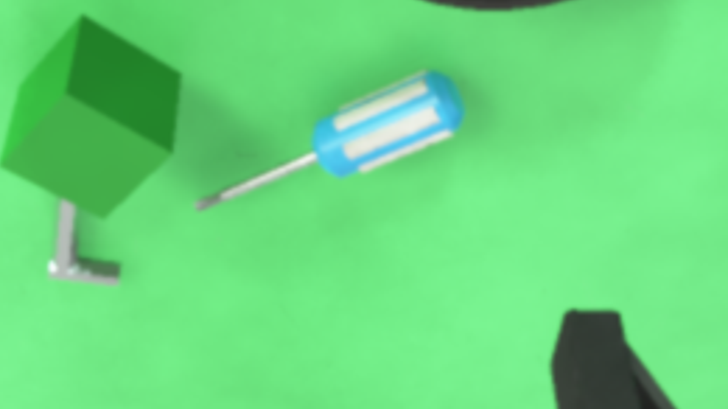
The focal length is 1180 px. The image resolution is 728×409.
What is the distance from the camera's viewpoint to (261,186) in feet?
1.24

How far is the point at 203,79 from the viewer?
0.34 metres

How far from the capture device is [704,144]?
373mm

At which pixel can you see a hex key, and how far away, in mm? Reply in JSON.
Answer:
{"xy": [68, 250], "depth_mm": 386}

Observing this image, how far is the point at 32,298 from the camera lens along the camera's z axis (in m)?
0.41

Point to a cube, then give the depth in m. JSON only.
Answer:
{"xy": [93, 119], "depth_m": 0.309}

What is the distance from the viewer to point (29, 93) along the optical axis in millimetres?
330

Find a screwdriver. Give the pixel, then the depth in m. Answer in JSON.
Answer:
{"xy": [371, 133], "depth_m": 0.340}
